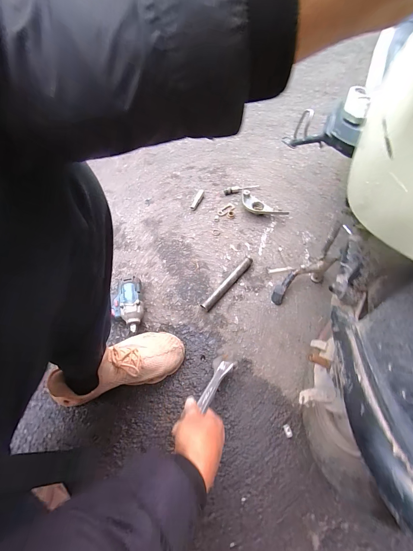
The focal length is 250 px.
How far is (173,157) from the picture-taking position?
0.963 m

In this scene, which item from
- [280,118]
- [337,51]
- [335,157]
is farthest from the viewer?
[337,51]

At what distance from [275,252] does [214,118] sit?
0.587 m

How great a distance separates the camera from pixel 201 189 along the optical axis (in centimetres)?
86.9

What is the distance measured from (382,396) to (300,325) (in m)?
0.417

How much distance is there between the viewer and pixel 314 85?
1.154 meters

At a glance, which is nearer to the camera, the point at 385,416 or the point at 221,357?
the point at 385,416

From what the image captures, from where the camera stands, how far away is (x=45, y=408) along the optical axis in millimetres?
566

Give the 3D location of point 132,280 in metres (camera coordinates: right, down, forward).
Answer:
(-0.193, 0.013, 0.656)

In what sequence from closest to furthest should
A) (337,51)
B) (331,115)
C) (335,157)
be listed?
(331,115)
(335,157)
(337,51)

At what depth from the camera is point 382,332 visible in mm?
274

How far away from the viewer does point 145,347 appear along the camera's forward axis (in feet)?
1.868

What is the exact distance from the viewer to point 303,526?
0.454 metres

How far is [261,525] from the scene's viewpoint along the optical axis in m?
0.458

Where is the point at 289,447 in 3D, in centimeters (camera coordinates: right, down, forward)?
(16.9, 35.1, 51.3)

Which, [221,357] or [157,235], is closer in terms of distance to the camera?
[221,357]

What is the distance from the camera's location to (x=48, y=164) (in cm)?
17.8

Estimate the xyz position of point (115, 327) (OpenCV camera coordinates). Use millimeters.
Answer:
(-234, 134, 646)

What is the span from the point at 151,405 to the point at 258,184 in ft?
2.495

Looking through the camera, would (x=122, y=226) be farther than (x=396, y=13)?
Yes

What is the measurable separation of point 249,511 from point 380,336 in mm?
436

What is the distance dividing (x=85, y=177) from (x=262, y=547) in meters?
0.650

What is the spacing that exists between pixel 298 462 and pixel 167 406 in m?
0.288
